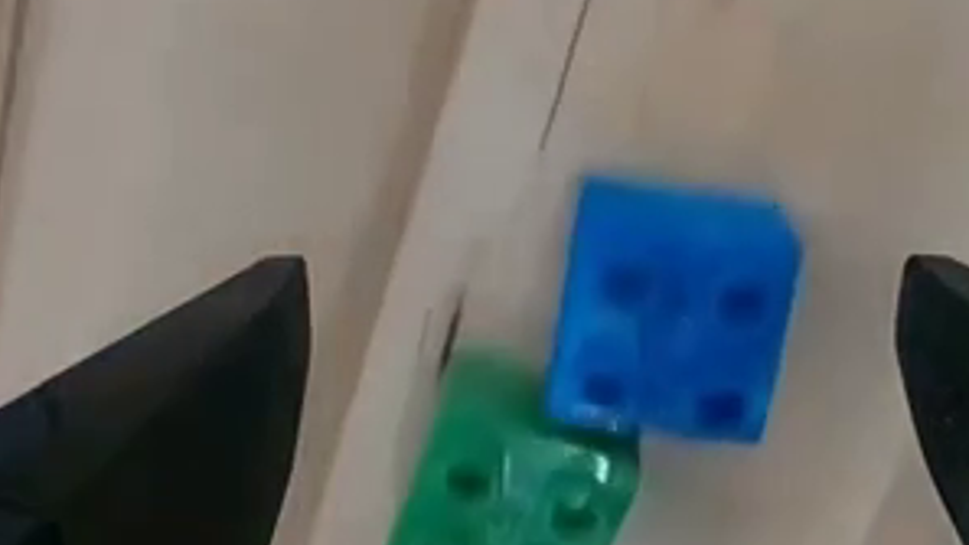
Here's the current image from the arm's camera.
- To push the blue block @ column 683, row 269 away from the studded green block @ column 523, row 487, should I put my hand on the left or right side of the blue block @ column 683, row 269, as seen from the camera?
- Left.
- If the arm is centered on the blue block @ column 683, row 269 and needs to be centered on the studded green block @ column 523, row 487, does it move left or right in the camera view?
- Left.
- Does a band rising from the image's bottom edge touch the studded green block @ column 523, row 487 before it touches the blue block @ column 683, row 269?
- Yes.
